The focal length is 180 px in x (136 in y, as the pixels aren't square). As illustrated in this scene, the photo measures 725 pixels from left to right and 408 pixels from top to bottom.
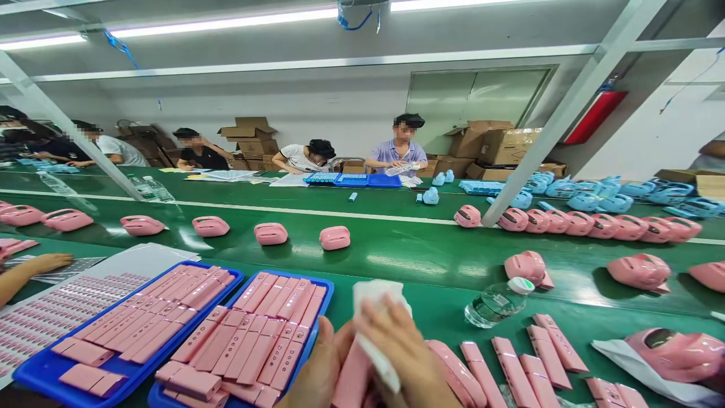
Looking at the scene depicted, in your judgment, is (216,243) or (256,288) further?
(216,243)

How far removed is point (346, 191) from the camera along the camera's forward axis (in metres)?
1.212

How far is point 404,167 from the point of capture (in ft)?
4.058

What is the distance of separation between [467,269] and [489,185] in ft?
3.096

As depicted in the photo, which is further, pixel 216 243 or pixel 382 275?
pixel 216 243

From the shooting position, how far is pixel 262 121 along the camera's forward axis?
288.0 cm

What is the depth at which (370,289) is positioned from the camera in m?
0.221

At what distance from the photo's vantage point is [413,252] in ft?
2.258

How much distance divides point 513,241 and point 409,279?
0.587 meters

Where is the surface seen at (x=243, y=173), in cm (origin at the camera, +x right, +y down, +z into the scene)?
(-97.5, -36.4, 156.9)

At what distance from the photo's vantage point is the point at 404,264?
0.629m

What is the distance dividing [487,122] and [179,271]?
377.2 centimetres

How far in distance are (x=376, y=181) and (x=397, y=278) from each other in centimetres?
99.9

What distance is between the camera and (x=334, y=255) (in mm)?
689

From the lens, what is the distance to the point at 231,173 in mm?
1573

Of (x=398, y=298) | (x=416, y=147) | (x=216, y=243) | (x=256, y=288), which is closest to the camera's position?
(x=398, y=298)

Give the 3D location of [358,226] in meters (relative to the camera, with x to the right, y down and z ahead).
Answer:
(0.024, 0.131, 0.813)

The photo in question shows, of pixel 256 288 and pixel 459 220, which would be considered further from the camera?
pixel 459 220

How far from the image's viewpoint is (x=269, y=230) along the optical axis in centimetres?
70.1

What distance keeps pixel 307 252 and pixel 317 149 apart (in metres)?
1.188

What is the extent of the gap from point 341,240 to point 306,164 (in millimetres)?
1256

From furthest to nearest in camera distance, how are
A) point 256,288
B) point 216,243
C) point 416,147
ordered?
point 416,147, point 216,243, point 256,288

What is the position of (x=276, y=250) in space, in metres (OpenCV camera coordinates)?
(-0.315, 0.248, 0.723)
